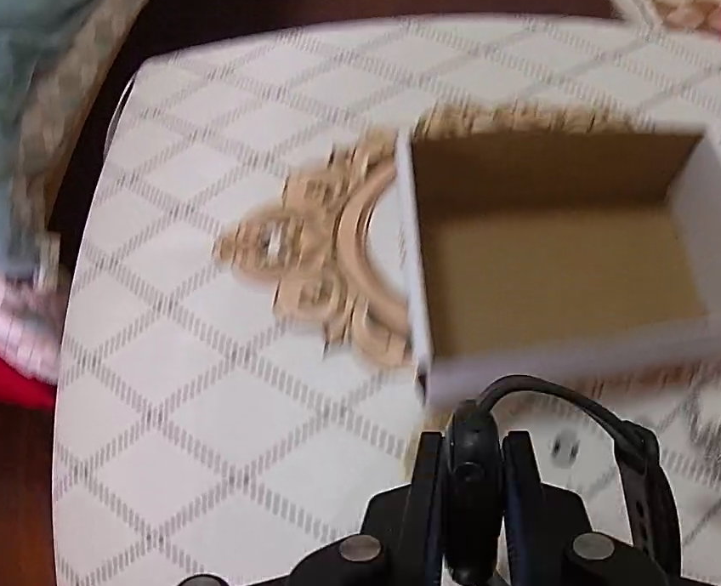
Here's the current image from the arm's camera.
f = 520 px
Which one's nearer, the spot at pixel (184, 203) or the spot at pixel (720, 554)?
a) the spot at pixel (720, 554)
b) the spot at pixel (184, 203)
Answer: a) the spot at pixel (720, 554)
Which one's nearer, the spot at pixel (392, 295) or the spot at pixel (640, 2)?
a) the spot at pixel (640, 2)
b) the spot at pixel (392, 295)
Answer: b) the spot at pixel (392, 295)
Which one's nearer, the spot at pixel (688, 49) or the spot at pixel (661, 546)?
a) the spot at pixel (688, 49)
b) the spot at pixel (661, 546)
Answer: b) the spot at pixel (661, 546)
